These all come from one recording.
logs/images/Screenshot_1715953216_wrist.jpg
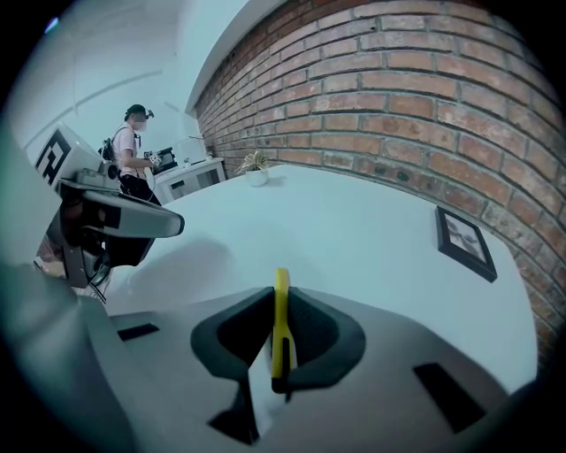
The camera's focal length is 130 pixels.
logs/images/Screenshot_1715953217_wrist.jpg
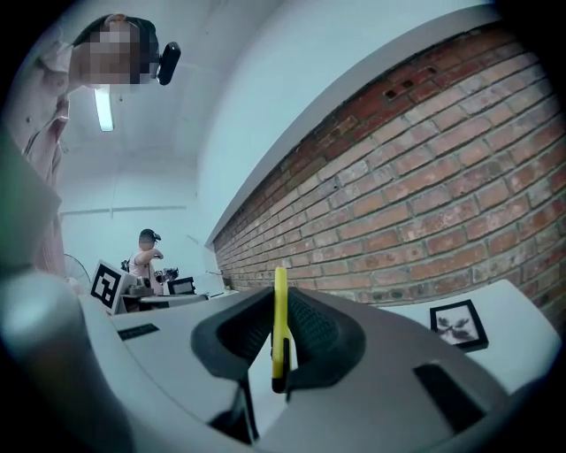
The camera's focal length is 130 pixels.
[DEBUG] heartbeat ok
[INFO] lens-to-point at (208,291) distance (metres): 1.106
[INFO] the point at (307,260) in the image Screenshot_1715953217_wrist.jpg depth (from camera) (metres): 0.575
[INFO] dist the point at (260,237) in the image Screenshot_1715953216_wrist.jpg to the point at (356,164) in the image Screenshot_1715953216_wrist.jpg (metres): 0.352
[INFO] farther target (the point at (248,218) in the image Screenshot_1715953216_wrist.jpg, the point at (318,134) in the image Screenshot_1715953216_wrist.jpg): point at (318,134) in the image Screenshot_1715953216_wrist.jpg
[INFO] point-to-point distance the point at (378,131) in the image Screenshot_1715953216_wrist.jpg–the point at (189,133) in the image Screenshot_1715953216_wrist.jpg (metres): 2.038
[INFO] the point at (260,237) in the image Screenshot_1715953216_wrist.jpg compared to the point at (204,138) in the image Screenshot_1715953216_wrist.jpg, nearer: point at (260,237) in the image Screenshot_1715953216_wrist.jpg
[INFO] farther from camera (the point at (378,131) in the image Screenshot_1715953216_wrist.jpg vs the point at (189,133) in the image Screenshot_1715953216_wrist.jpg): point at (189,133) in the image Screenshot_1715953216_wrist.jpg
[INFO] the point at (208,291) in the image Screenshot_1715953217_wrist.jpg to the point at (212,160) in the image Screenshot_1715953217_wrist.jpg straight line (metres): 1.346
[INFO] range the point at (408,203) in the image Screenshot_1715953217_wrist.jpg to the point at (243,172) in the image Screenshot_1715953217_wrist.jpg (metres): 0.725
